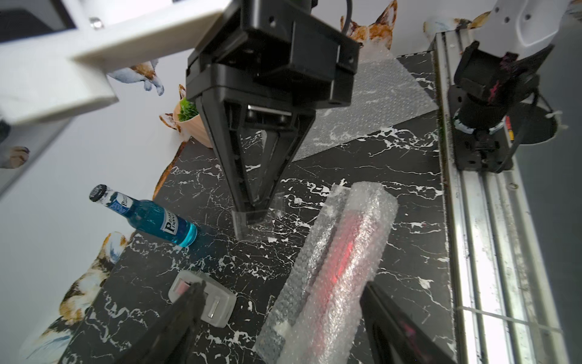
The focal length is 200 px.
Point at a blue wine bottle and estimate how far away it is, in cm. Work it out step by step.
Location: (148, 217)
Opposite edges: (89, 194), (196, 236)
Apparent size = √((196 - 89)² + (236 - 194)²) = 115 px
Actual size ≈ 21.1 cm
Depth = focal length × actual size / apparent size = 200 × 21.1 / 115 = 36.7 cm
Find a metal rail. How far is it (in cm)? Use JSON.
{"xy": [472, 220], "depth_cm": 31.4}
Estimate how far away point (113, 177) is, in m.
0.543
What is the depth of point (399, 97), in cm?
47.7
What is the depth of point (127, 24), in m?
0.074
